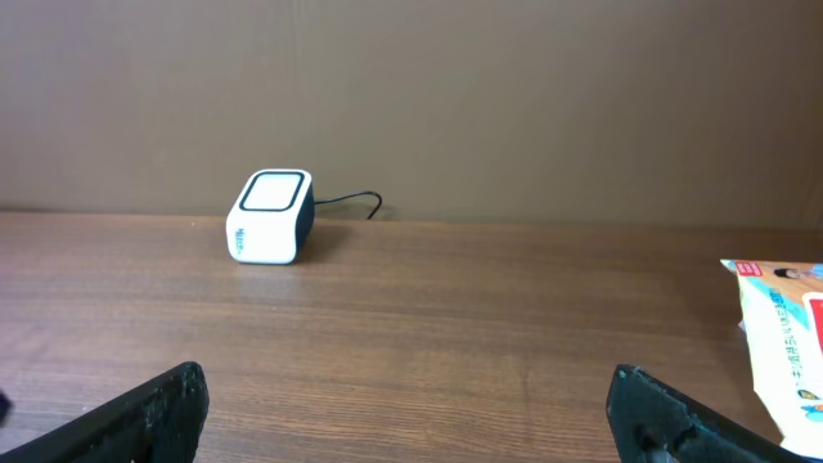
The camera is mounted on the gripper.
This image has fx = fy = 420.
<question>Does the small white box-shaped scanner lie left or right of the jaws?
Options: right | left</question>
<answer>left</answer>
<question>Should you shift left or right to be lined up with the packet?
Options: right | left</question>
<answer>right</answer>
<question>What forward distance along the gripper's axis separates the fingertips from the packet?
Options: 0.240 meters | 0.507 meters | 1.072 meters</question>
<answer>0.240 meters</answer>
